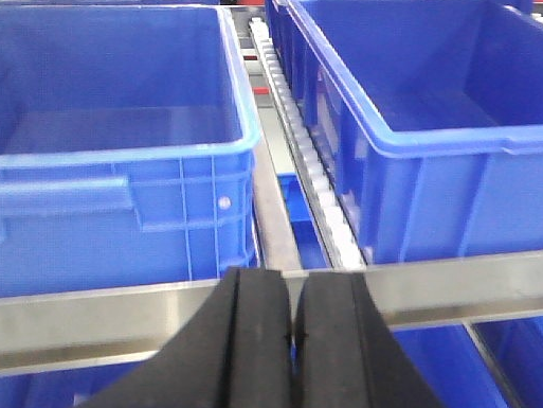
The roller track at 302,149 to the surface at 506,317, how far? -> about 0.346 m
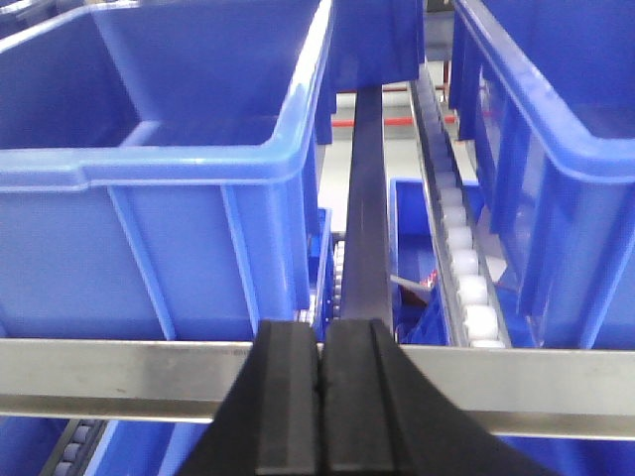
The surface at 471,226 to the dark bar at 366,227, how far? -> about 0.114 m
